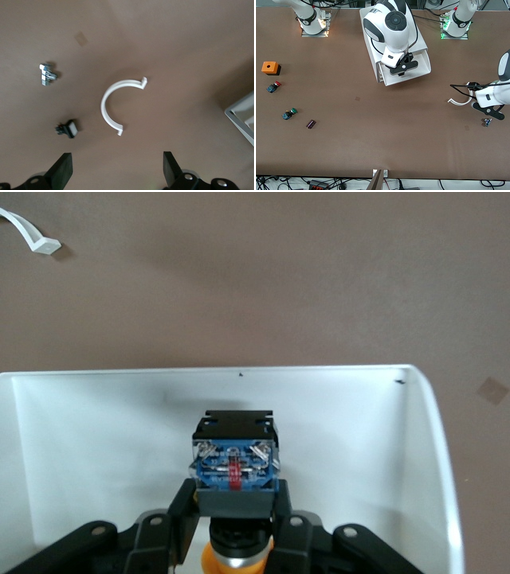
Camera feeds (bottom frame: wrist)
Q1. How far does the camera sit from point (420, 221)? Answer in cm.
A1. 34.6 cm

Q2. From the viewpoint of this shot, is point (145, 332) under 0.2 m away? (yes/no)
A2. no

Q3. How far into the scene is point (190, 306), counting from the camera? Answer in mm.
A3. 392 mm

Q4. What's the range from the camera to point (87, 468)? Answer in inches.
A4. 8.7 in

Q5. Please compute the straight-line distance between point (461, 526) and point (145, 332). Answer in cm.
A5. 48.1 cm

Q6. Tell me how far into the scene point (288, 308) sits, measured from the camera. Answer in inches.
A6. 14.9 in

